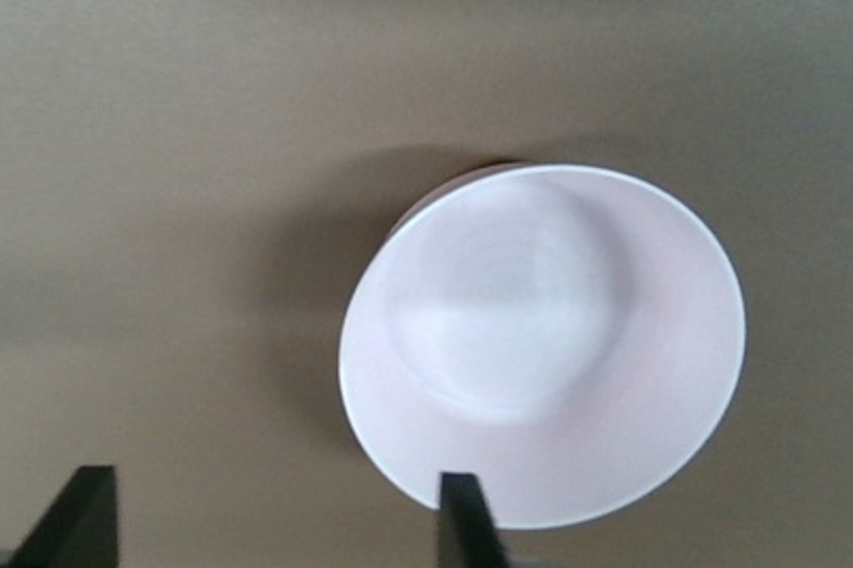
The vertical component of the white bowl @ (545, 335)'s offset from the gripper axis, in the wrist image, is 0.014 meters up.
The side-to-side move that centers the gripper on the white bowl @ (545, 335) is 0.086 meters right.
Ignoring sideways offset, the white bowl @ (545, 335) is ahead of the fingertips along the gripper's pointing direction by 0.126 meters.
